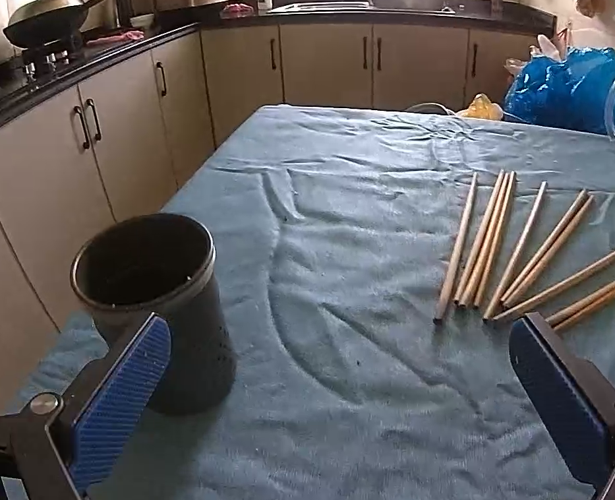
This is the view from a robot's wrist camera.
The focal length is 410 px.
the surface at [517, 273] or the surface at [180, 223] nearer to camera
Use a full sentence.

When the surface at [517, 273] and the surface at [180, 223] are compared by distance to the camera, the closer is the surface at [180, 223].

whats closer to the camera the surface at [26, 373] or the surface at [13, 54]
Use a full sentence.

Comparing how far the surface at [26, 373] and the surface at [13, 54] are from the camera, the nearer is the surface at [26, 373].

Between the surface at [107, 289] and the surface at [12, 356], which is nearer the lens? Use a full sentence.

Measured from the camera, the closer of the surface at [12, 356] and the surface at [107, 289] is the surface at [107, 289].

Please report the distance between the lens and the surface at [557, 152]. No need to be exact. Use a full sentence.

Seen from the camera, the surface at [557, 152] lies at a depth of 490 millimetres.

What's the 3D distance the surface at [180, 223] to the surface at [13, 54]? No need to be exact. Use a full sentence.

Measured in 3D, the distance from the surface at [180, 223] to the surface at [13, 54] is 1510 millimetres.

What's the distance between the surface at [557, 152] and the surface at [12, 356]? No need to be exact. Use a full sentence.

Measured point to point, the surface at [557, 152] and the surface at [12, 356] are 1225 millimetres apart.

